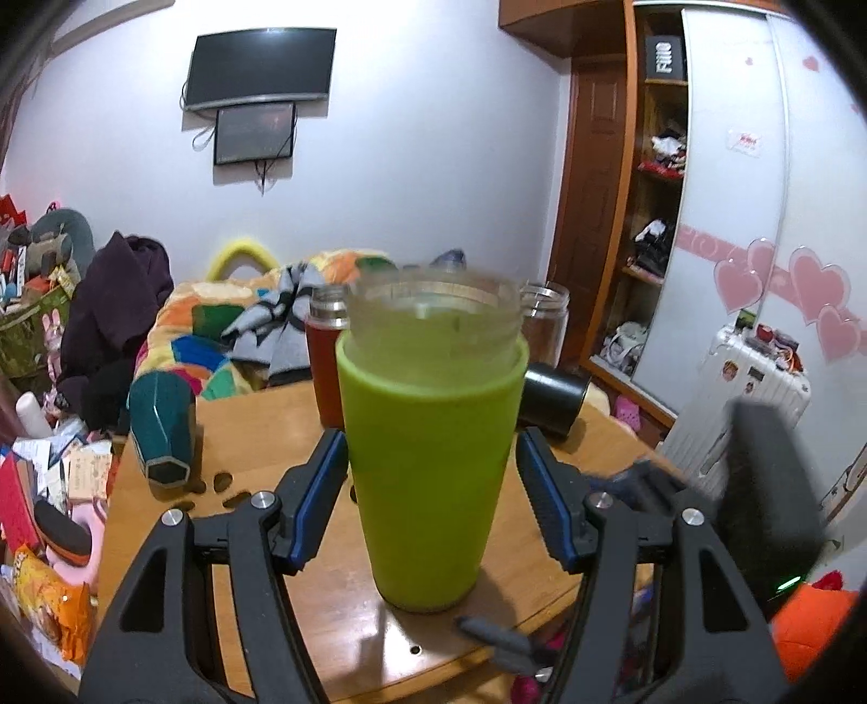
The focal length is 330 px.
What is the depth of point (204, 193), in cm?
124.6
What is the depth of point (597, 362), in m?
1.586
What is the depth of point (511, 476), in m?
0.263
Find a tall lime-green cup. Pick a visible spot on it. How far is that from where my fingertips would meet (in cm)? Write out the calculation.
Where the fingertips would meet: pixel (433, 437), depth ≈ 13.1 cm
Tall lime-green cup: pixel (432, 355), depth ≈ 8.0 cm
Ahead = object depth − fingertip depth = 8.0 − 13.1 = -5.1 cm
Right of the fingertips ≈ 0.0 cm
Down from the fingertips ≈ -3.4 cm
Distance = √(ahead² + right² + down²) = √((-5.1)² + 0.0² + (-3.4)²) = 6.1 cm
